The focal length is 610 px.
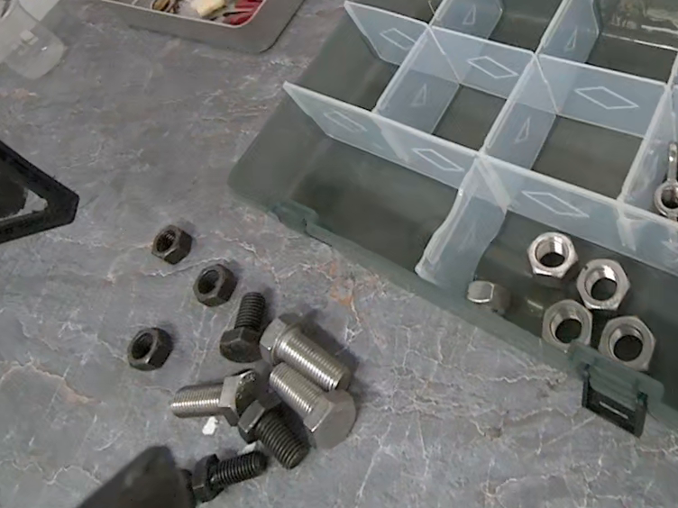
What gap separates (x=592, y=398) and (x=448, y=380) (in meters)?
0.081

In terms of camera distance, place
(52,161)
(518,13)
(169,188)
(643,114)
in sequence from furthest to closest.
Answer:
(52,161), (169,188), (518,13), (643,114)

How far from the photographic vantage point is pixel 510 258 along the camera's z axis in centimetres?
32.0

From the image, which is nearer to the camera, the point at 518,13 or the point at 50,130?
the point at 518,13

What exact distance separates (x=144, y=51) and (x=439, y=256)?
39.3cm

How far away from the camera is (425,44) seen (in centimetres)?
33.9

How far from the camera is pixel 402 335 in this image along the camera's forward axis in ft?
1.110

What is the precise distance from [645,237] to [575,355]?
60 mm

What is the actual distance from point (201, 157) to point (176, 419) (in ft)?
0.571

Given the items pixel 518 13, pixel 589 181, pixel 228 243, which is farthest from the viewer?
pixel 228 243

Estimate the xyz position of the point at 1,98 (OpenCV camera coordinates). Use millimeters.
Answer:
(-307, -144, 643)

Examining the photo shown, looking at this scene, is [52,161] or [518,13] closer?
[518,13]

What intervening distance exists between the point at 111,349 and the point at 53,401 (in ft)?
0.138

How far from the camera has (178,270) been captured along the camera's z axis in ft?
1.437

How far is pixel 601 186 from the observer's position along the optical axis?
309mm

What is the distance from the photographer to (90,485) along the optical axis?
1.318 ft

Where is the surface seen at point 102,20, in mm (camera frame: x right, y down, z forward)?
(-223, -216, 630)

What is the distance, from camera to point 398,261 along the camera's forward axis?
0.355m

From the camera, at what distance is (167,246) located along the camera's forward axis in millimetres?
447

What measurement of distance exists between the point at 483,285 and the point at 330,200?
0.435 ft

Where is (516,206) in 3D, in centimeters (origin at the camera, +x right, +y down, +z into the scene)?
(9.6, -2.3, 31.6)

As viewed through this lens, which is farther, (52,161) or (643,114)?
(52,161)

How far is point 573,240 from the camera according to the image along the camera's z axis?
0.306 m
